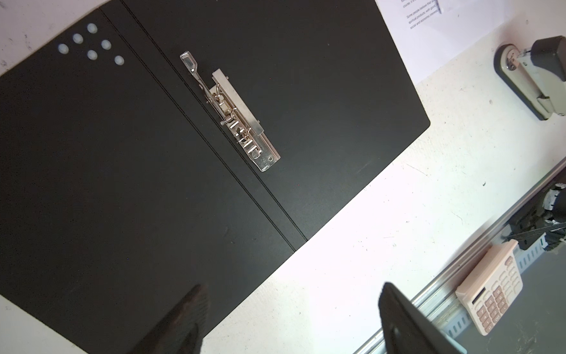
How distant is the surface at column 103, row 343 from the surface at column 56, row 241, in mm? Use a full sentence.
The vector from the surface at column 56, row 241 to the surface at column 103, row 343 has a length of 116 mm.
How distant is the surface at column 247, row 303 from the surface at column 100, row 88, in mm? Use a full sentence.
The vector from the surface at column 100, row 88 to the surface at column 247, row 303 has a length of 271 mm.
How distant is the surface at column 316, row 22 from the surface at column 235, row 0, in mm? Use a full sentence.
The vector from the surface at column 235, row 0 to the surface at column 316, row 22 has a length of 91 mm.
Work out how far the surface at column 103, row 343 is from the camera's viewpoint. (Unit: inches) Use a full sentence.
From the lens, the surface at column 103, row 343 is about 9.6 in away.
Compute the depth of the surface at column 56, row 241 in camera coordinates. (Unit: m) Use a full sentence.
The distance between the lens and the surface at column 56, row 241 is 0.219 m.
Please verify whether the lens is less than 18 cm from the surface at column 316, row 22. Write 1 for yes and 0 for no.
0
